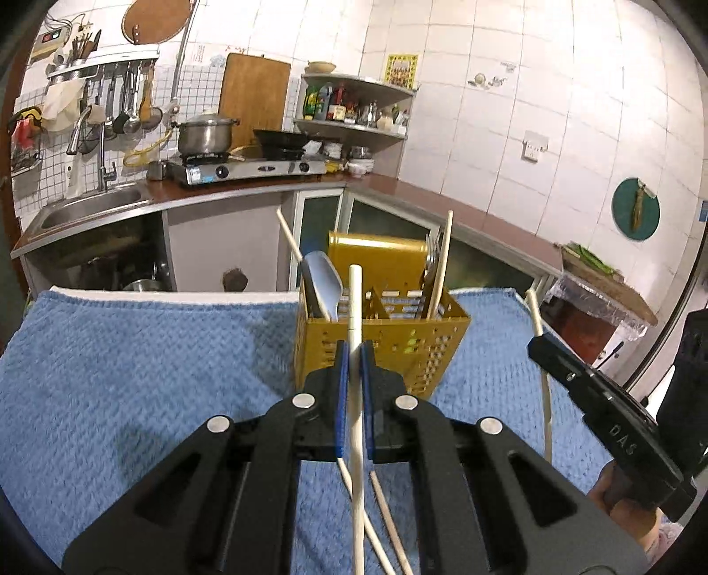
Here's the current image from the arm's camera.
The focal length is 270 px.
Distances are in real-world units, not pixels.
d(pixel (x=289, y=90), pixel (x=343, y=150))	61.6cm
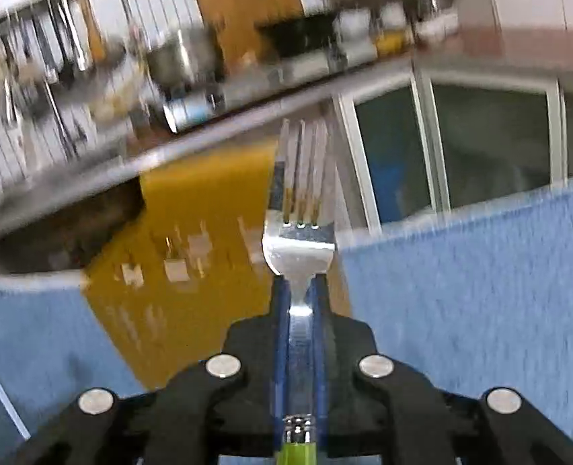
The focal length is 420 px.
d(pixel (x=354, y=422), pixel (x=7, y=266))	126.8cm
